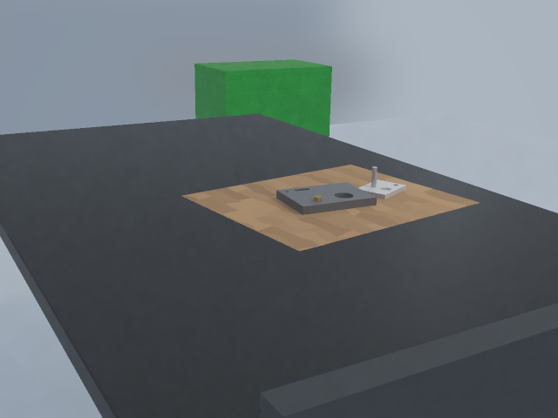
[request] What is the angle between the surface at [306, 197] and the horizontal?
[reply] 0 degrees.
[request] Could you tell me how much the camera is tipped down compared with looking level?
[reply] 18 degrees.
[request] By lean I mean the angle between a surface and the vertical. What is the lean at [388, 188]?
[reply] 89 degrees.
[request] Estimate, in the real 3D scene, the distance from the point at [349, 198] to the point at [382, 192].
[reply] 9.0 cm.
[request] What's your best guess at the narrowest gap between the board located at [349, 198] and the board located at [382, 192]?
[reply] 0.5 cm.
